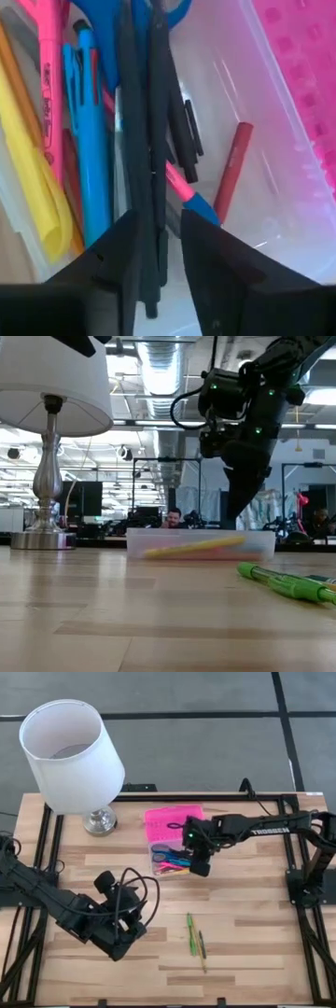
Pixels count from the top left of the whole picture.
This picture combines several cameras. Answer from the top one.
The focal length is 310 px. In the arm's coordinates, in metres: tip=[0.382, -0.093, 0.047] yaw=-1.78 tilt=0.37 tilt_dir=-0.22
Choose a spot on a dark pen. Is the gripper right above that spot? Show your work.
Dark pen: pixel (157, 140)
Spot straight below the gripper: (153, 210)
Gap right in the picture ≈ 0.001 m
Gap up in the picture ≈ 0.033 m
Picture right, in the arm's axes = (cos(yaw), sin(yaw)) = (cos(-1.78), sin(-1.78)) = (-0.208, -0.978)
Picture up, in the arm's axes = (-sin(yaw), cos(yaw)) = (0.978, -0.208)
Move = gap right × picture right + gap up × picture up = 0.001 × (-0.208, -0.978) + 0.033 × (0.978, -0.208) = (0.032, -0.008) m
Goal = tip + move = (0.382, -0.093) + (0.032, -0.008) = (0.414, -0.101) m
Distance to move = √(0.032² + (-0.008)²) = 0.033 m
Lined up (within 0.02 m)? 0.033 ≥ 0.02, so no
